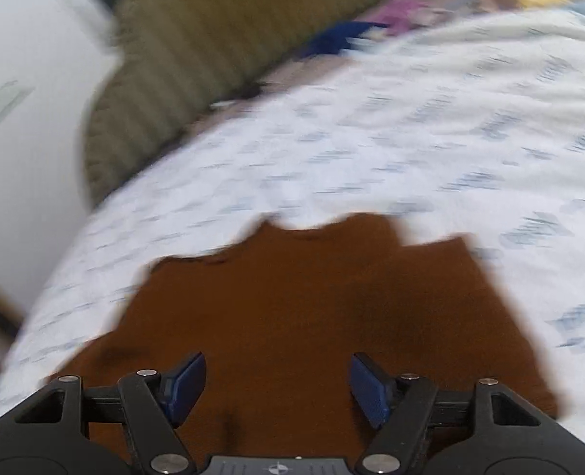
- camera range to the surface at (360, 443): 12.3 centimeters
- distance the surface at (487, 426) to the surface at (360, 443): 7.6 centimeters
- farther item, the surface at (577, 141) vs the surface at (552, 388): The surface at (577, 141)
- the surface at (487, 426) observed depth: 6.0 centimeters
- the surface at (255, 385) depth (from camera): 16.7 centimeters
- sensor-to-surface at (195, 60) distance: 108.4 centimeters
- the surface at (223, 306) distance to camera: 25.3 centimeters
